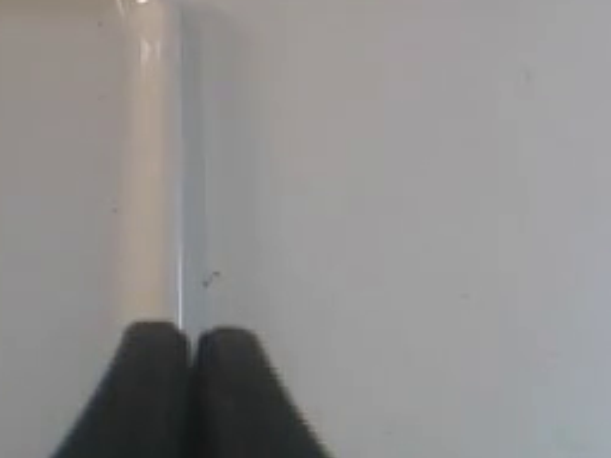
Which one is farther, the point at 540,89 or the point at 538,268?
the point at 540,89

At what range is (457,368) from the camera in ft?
1.128

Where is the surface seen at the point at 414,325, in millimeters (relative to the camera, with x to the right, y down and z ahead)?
(31, 28, 355)

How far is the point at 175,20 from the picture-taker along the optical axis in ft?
1.513

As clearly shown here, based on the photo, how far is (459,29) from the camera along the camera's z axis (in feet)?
1.550

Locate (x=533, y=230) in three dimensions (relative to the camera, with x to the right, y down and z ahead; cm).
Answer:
(7.2, 0.0, 38.8)

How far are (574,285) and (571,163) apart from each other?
5.9 cm

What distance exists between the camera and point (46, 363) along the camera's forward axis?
13.14 inches

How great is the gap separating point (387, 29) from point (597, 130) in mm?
92

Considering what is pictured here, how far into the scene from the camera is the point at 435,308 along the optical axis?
36.0 cm

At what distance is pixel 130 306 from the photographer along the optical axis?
0.351m

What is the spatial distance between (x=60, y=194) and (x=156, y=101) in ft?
0.194

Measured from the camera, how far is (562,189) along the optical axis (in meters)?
0.403

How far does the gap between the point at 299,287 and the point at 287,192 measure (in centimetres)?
4.4

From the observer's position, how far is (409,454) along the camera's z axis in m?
0.322

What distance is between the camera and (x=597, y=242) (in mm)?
386

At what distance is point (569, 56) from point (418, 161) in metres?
0.092

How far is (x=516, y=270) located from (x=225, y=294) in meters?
0.090

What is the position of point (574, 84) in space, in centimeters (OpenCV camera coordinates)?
(10.0, -5.4, 44.8)
